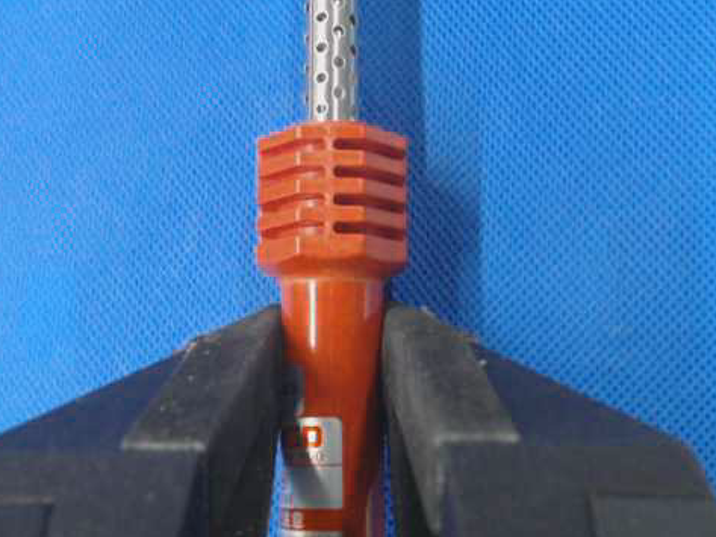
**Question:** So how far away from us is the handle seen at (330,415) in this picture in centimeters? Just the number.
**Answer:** 14.5

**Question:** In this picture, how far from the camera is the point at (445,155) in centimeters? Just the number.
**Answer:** 16.8

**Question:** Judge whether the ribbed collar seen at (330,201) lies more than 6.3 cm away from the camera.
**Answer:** yes

